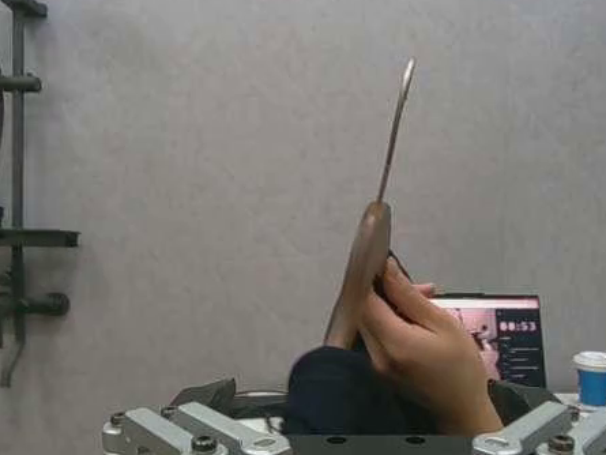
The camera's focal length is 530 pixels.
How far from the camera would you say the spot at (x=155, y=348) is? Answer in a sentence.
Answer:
It's about 1.32 m away.
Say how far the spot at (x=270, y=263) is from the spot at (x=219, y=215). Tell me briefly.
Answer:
Somewhere around 0.17 m.
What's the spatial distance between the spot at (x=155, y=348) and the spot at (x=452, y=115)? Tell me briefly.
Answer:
Approximately 0.93 m.
